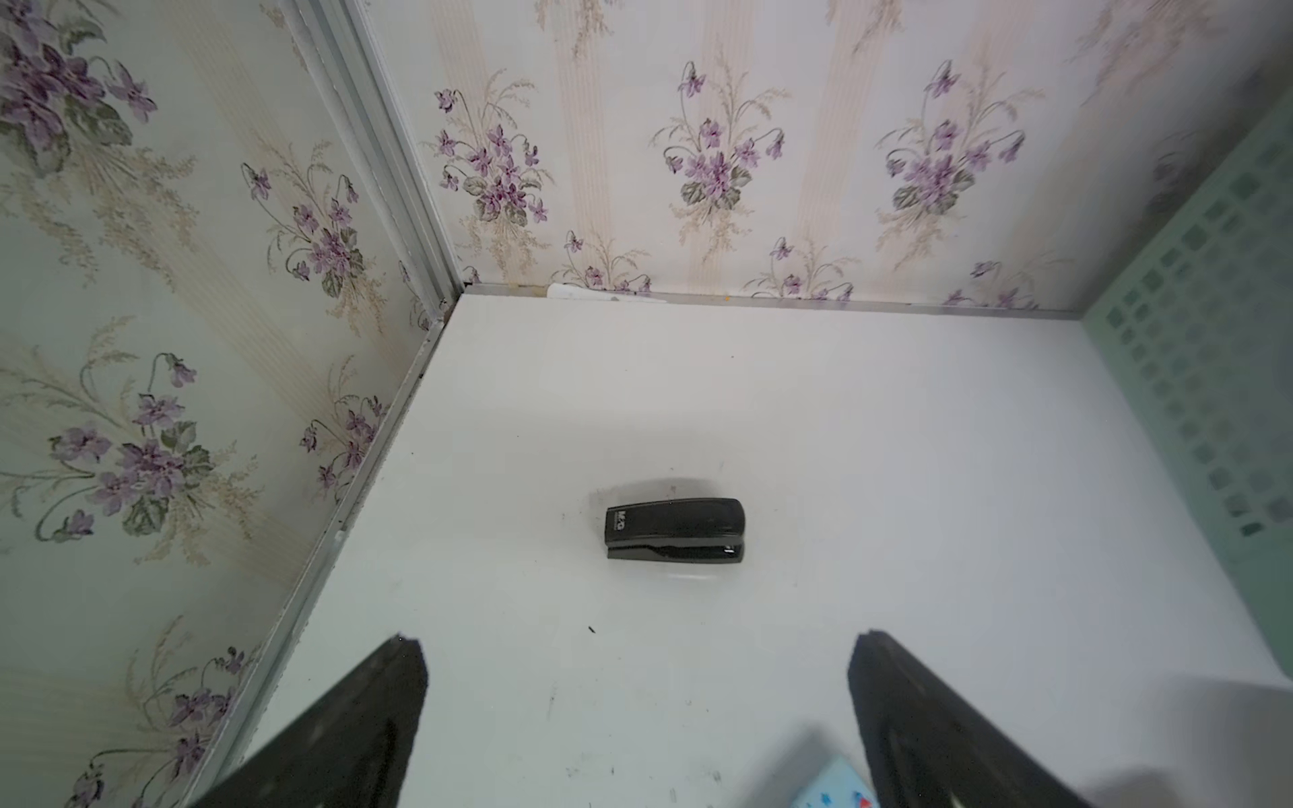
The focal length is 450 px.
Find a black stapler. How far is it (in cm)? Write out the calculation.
Location: (689, 531)
Edges: (605, 530), (743, 530)
Span in the image = 743 - 605 = 138 px
Physical span ≈ 9.8 cm
Depth = focal length * physical span / span in the image = 450 * 9.8 / 138 = 32.0 cm
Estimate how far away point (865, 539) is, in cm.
34.9
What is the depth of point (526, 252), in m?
0.541
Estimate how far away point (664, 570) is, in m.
0.341
